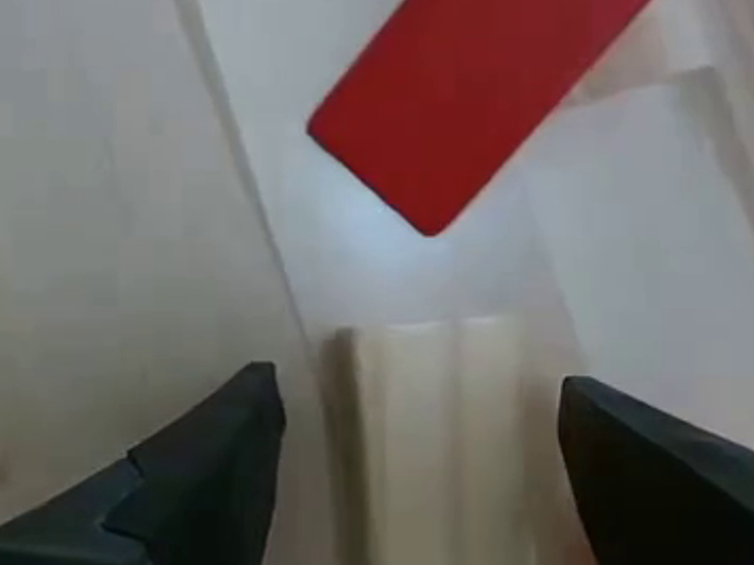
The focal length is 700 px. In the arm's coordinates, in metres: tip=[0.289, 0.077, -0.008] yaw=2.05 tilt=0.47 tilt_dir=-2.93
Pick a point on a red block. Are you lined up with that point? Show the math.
Red block: at (495, 37)
Going straight down, the gripper lands at: (434, 406)
Offset right in the image ~ 0.008 m
Offset up in the image ~ 0.058 m
Image right, in the arm's axes = (cos(yaw), sin(yaw)) = (cos(2.05), sin(2.05)) = (-0.461, 0.887)
Image up, in the arm's axes = (-sin(yaw), cos(yaw)) = (-0.887, -0.461)
Move = offset right * image right + offset up * image up = 0.008 * (-0.461, 0.887) + 0.058 * (-0.887, -0.461) = (-0.055, -0.020) m
Goal = tip + move = (0.289, 0.077) + (-0.055, -0.020) = (0.234, 0.057) m
Length of the move = sqrt((-0.055)**2 + (-0.020)**2) = 0.059 m
Lined up (within 0.02 m)? 0.059 >= 0.02, so no
